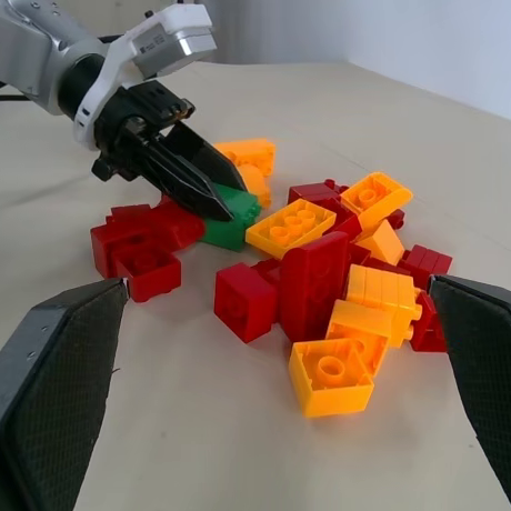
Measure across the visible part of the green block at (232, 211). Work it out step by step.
Actual size ≈ 4.1 cm
Endpoints: (223, 246), (239, 190)
Size in pixels = √((239 − 223)² + (246 − 190)²) = 58 px
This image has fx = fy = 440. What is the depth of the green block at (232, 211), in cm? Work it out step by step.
Distance from the camera = focal length × actual size ÷ size in pixels = 440 × 4.1 ÷ 58 = 31.1 cm
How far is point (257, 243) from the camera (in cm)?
28.3
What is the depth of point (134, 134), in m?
0.27
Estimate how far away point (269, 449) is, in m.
0.19
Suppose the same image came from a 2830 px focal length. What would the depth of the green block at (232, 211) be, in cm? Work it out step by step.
Distance from the camera = focal length × actual size ÷ size in pixels = 2830 × 4.1 ÷ 58 = 200.1 cm
